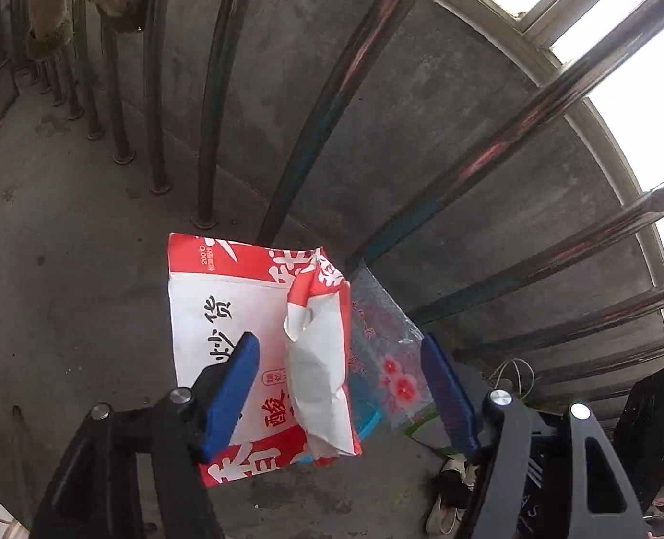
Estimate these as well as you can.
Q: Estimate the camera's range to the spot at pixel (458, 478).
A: 524 millimeters
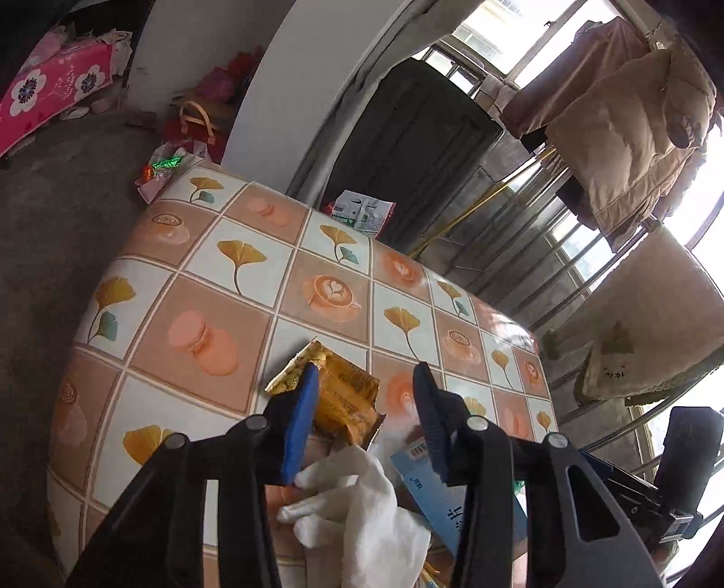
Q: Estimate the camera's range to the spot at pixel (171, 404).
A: 144 millimeters
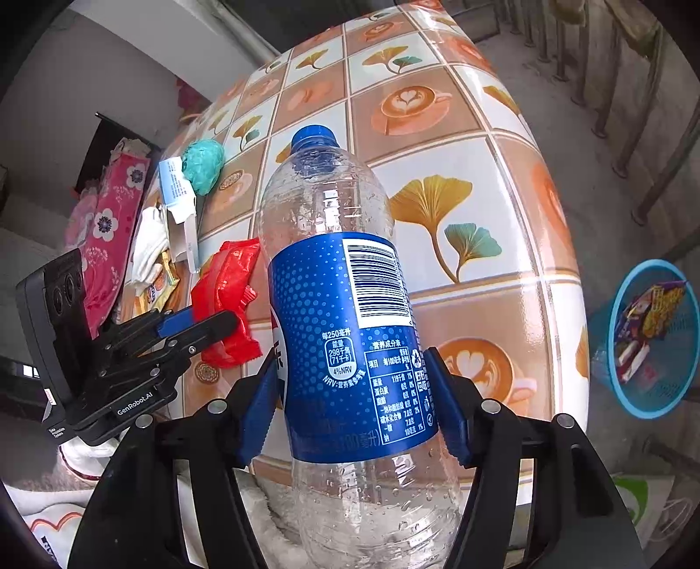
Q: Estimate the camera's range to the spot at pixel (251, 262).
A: 188 millimeters
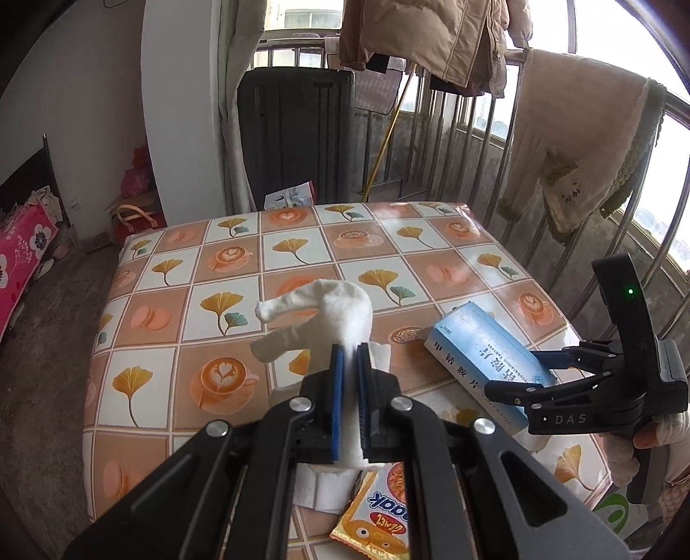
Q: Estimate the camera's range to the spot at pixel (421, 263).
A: 364 millimeters
